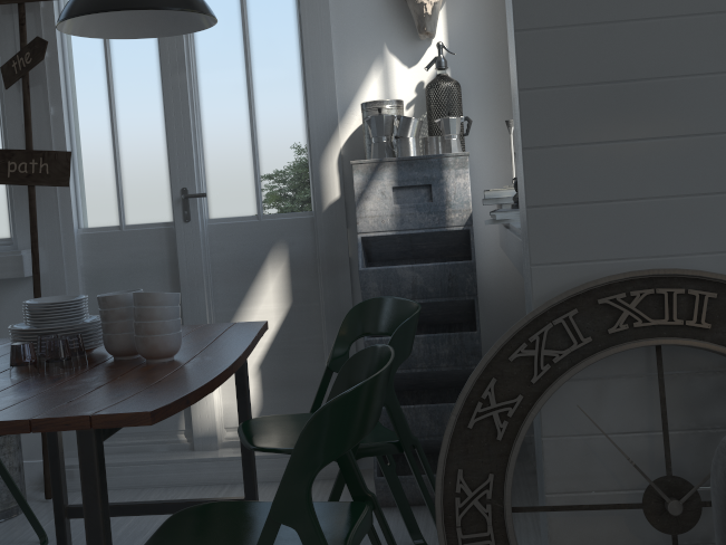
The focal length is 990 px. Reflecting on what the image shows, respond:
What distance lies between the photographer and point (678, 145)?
8.08 ft

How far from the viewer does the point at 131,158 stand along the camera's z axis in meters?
5.06

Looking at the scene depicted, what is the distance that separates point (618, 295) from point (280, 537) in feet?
3.33

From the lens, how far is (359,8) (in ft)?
15.8

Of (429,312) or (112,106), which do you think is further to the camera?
(112,106)

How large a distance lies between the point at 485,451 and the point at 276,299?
2.69m

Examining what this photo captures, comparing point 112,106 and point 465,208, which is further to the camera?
point 112,106

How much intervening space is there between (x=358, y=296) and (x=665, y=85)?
2676 mm

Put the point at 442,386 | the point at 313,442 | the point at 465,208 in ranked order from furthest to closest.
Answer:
the point at 442,386 → the point at 465,208 → the point at 313,442

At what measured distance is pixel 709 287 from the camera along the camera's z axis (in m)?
2.42

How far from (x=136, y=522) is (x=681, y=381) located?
2.77 metres

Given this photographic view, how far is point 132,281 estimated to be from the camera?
509 cm

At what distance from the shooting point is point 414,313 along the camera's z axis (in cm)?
339

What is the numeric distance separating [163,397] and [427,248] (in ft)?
7.11

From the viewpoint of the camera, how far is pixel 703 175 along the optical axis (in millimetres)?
2461

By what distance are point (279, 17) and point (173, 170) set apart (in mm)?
933

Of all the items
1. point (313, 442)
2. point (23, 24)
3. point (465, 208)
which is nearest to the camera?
point (313, 442)

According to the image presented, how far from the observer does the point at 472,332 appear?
4.18 meters

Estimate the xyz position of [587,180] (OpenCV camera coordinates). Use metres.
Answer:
(0.57, -0.23, 2.49)

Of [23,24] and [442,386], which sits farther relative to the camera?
[23,24]

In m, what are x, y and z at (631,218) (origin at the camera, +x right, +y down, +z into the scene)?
(0.68, -0.14, 2.49)

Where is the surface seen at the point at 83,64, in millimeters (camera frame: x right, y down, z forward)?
(-1432, -1064, 5037)

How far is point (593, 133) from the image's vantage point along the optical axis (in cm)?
248
